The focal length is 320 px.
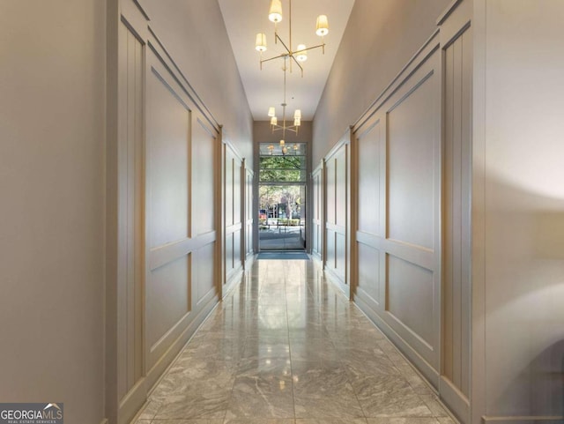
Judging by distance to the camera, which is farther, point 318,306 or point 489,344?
point 318,306

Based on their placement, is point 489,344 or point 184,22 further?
point 184,22

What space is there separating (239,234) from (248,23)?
4.08m

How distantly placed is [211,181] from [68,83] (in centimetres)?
305

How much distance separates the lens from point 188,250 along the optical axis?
3236 millimetres

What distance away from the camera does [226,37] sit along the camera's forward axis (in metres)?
5.46

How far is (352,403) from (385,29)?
3477mm

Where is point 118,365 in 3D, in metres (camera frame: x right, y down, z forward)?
(-0.91, 0.85, 1.79)

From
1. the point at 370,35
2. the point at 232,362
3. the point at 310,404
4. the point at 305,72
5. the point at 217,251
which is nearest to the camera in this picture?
the point at 310,404

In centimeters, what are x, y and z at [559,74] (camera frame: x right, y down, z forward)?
(156, -77, 181)

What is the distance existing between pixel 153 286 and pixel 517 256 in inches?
93.6

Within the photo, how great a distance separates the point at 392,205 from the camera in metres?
3.27

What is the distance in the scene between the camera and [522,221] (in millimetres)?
1825

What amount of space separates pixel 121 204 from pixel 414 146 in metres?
2.31

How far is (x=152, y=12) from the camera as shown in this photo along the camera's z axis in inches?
89.7

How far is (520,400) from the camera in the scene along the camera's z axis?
5.94 feet

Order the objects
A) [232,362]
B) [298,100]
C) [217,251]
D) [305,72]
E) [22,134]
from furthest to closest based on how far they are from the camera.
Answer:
1. [298,100]
2. [305,72]
3. [217,251]
4. [232,362]
5. [22,134]

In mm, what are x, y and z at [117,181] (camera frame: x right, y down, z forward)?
(-902, -169, 1767)

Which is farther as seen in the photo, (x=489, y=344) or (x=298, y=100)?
(x=298, y=100)

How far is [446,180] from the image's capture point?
7.04 feet

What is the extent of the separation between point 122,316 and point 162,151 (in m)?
1.29

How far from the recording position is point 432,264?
2.36 meters

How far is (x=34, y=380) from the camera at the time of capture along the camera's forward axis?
1255mm
